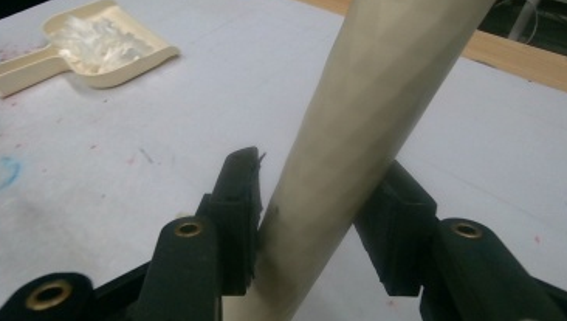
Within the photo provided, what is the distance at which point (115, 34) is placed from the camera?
0.380 meters

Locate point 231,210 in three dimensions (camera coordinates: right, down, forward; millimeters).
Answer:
(-11, 11, 74)

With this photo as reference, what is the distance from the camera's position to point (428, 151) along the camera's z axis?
0.883 feet

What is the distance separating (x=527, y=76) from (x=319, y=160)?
37.5 cm

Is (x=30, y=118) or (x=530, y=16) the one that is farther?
(x=530, y=16)

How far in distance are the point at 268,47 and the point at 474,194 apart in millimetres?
257

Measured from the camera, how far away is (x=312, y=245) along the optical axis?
0.291ft

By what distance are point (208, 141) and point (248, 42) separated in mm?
157

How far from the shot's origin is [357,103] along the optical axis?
6.8cm

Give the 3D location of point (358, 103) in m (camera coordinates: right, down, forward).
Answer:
(0.015, -0.011, 0.068)

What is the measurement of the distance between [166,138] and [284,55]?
6.26 inches

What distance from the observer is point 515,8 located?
1.427 metres

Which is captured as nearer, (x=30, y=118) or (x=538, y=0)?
(x=30, y=118)

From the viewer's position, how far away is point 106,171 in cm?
27.4

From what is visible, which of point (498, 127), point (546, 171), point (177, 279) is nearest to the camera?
point (177, 279)

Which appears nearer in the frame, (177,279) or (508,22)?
(177,279)

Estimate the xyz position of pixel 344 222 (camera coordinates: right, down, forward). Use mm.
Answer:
(16, 16, 87)

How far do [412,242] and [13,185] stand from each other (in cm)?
31.5

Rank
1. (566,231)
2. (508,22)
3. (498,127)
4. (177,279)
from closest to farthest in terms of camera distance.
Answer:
(177,279), (566,231), (498,127), (508,22)

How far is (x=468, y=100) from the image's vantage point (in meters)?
0.305

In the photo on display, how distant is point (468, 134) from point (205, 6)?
0.363 m

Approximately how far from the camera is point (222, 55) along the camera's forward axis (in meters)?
0.375

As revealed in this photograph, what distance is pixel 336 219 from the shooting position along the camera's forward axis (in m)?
0.084
